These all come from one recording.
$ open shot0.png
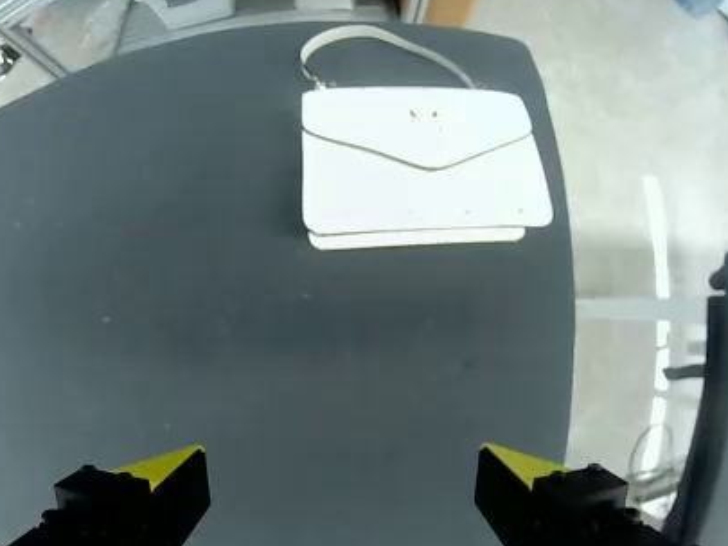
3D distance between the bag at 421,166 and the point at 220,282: 8 inches
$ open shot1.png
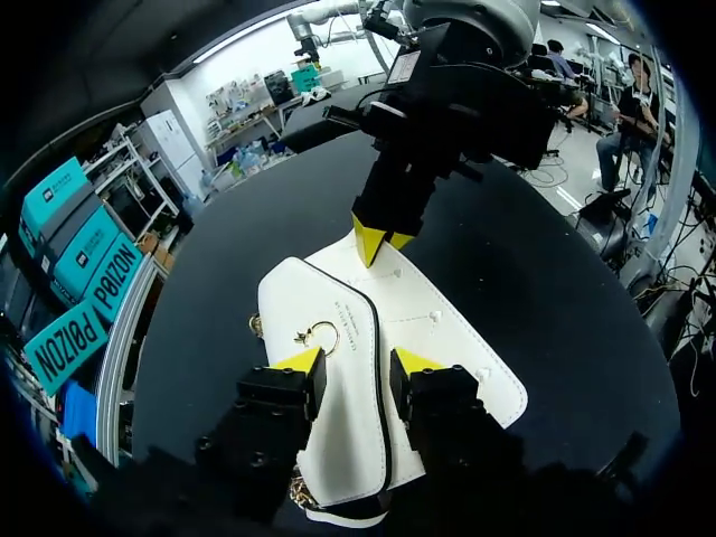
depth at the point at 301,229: 14 inches
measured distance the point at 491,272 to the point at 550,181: 74 inches
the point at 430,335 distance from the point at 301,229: 10 inches
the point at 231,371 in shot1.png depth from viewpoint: 9 inches
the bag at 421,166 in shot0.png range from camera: 11 inches
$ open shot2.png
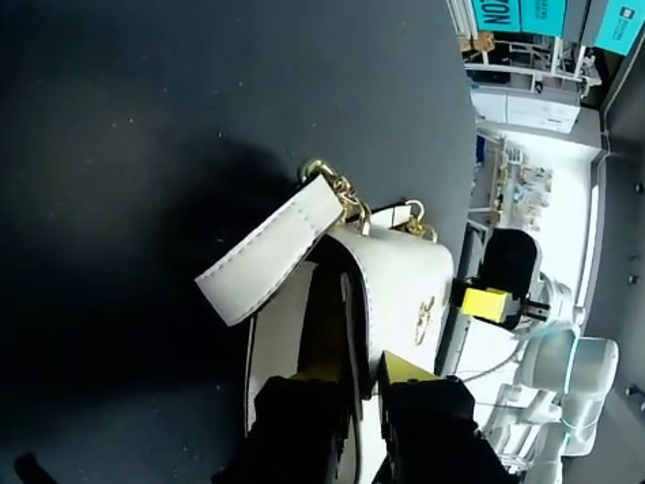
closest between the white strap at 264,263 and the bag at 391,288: the white strap
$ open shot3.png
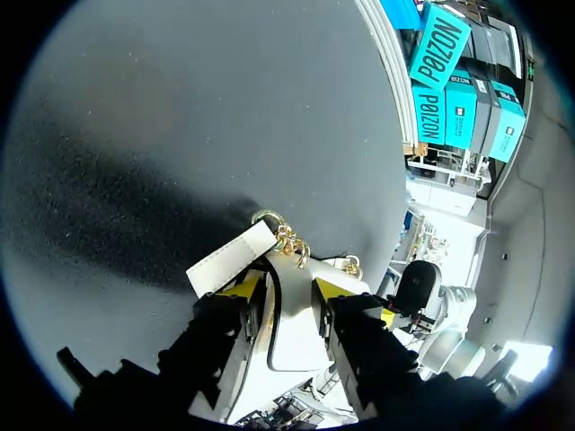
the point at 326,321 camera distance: 3 inches
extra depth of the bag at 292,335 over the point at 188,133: 1 inch
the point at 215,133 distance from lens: 4 inches
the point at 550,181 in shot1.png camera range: 51 inches
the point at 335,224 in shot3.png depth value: 8 inches
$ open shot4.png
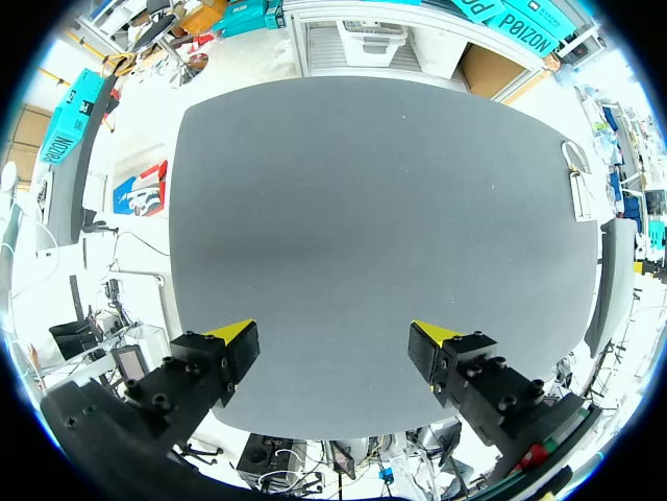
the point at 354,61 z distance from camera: 33 inches
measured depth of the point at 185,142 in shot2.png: 3 inches
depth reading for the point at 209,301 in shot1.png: 12 inches
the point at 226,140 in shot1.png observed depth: 143 inches
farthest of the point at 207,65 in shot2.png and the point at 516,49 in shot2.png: the point at 516,49 in shot2.png
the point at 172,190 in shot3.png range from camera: 3 inches
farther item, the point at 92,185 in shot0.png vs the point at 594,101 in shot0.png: the point at 594,101 in shot0.png
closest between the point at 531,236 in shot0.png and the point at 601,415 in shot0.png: the point at 531,236 in shot0.png
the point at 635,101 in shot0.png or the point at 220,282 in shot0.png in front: the point at 220,282 in shot0.png
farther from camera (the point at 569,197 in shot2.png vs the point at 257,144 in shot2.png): the point at 569,197 in shot2.png
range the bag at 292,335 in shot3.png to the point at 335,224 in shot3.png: 5 inches
